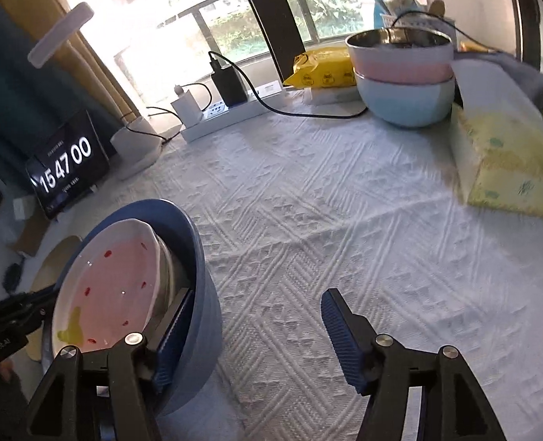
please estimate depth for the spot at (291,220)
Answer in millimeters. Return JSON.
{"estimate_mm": 211}

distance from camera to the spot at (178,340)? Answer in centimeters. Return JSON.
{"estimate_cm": 8.2}

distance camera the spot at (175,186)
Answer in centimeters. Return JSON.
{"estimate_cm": 31.3}

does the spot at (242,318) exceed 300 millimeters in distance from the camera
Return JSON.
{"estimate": false}

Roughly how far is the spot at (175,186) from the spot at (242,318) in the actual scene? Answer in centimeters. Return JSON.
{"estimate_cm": 21.9}

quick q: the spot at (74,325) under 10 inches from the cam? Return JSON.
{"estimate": true}

